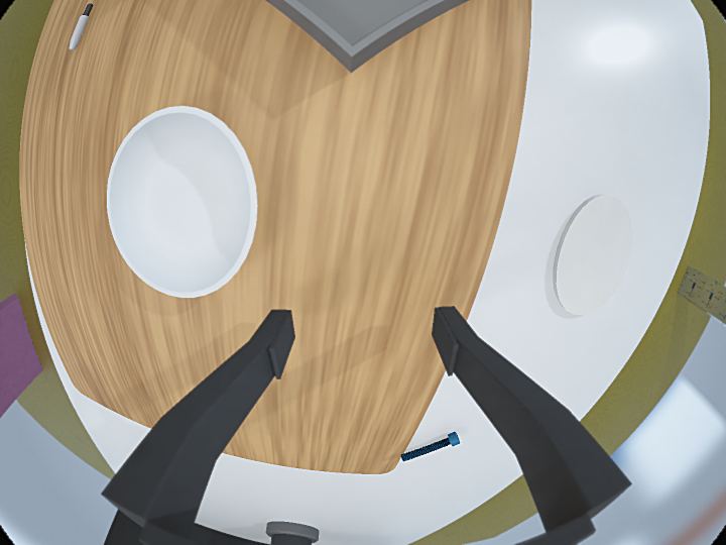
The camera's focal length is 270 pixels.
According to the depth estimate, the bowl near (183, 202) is 119 mm from the camera.
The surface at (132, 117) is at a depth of 100 mm.
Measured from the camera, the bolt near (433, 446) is 198 mm away.
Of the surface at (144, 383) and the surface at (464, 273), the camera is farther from the surface at (144, 383).
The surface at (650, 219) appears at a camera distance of 137 mm.
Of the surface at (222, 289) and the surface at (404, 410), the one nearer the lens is the surface at (222, 289).
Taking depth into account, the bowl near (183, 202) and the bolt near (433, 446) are 254 mm apart.
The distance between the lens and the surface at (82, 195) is 112 mm.
